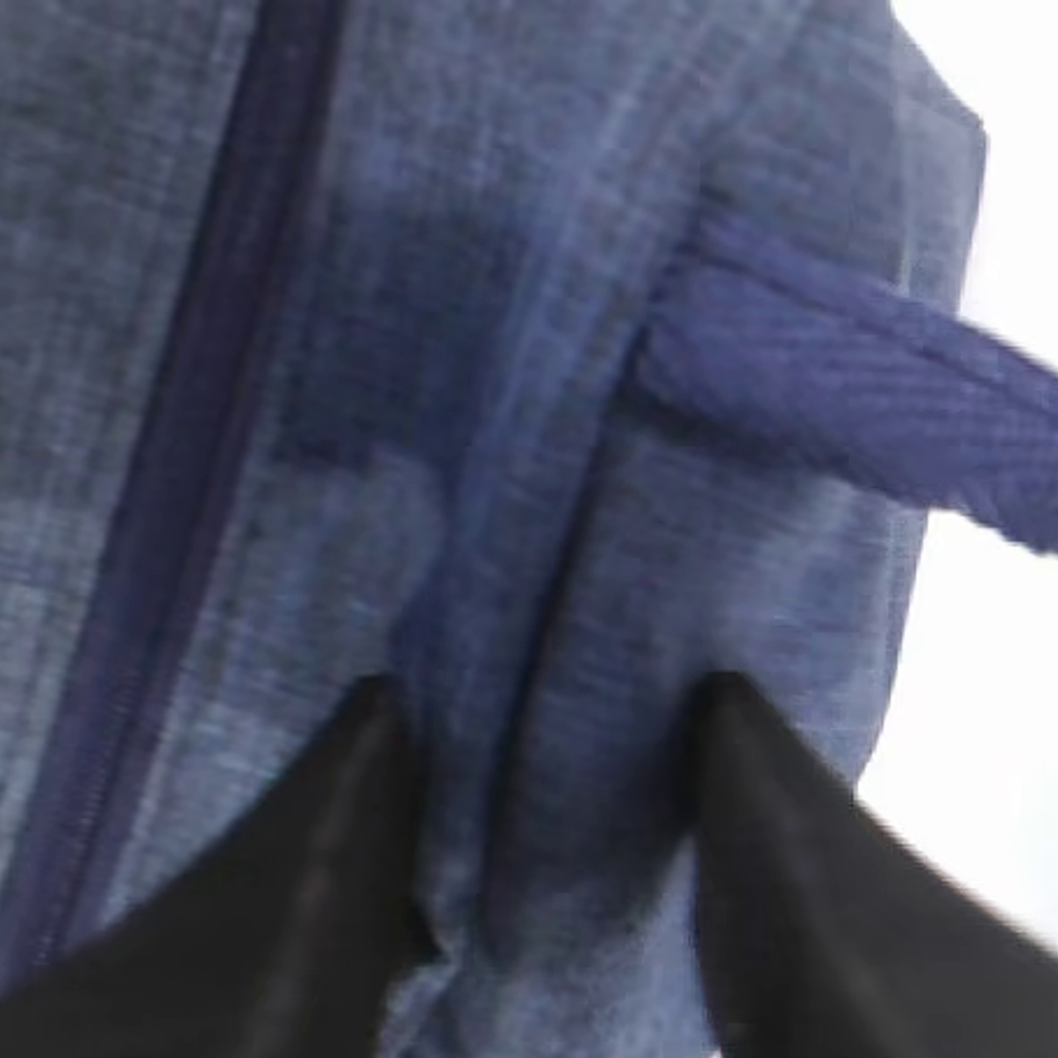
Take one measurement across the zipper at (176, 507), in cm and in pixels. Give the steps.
Actual size ≈ 1.1 cm
Endpoints: (121, 491), (223, 522)
Apparent size = √((223 - 121)² + (522 - 491)²) = 107 px
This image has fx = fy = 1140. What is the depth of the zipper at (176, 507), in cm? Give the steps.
Depth = focal length × actual size / apparent size = 1140 × 1.1 / 107 = 11.7 cm
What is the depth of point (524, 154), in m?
0.109
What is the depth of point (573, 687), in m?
0.111
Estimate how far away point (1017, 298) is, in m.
0.247
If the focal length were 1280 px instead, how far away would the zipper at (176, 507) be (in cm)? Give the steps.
Depth = focal length × actual size / apparent size = 1280 × 1.1 / 107 = 13.2 cm
